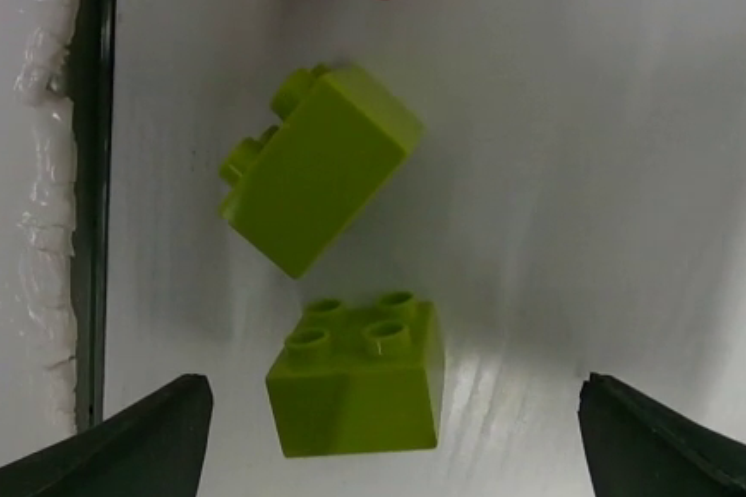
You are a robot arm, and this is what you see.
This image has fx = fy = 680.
Q: How far is the fingertip position from the lime brick at (x=355, y=374), in cm? Answer in JSON.
A: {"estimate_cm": 2.3}
